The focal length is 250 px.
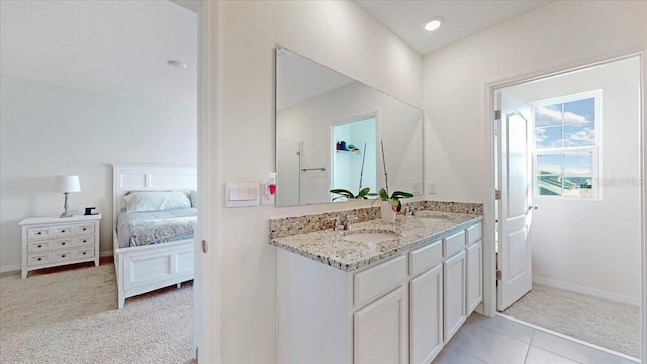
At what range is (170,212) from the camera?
3641 mm

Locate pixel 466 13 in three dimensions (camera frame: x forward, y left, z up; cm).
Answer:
(203, -117, 137)

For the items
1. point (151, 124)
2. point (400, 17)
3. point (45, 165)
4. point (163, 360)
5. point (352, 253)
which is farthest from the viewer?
point (151, 124)

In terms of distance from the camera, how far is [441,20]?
2113 millimetres

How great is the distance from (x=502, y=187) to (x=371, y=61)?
1.65 meters

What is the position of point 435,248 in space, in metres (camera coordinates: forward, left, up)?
(1.57, -0.71, -0.42)

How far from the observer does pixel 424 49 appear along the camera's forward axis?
2557 millimetres

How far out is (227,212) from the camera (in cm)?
124

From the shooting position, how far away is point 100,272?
3271 mm

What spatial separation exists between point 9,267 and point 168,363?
3.52 metres

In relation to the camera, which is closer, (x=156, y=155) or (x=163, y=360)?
(x=163, y=360)

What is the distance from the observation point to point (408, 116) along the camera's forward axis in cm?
251

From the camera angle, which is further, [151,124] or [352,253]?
[151,124]

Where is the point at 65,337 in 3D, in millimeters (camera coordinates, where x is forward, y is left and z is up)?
(1911, 1983, -1192)

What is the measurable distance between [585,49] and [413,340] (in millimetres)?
2330

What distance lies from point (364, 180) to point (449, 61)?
158 cm

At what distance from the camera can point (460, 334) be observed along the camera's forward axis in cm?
197

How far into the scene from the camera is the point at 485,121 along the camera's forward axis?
225 cm

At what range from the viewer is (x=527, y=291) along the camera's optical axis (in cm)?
264

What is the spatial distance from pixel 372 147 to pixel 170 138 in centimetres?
406

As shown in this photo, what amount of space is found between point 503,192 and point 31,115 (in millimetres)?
5848

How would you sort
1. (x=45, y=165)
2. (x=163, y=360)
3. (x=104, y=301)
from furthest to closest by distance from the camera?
(x=45, y=165), (x=104, y=301), (x=163, y=360)
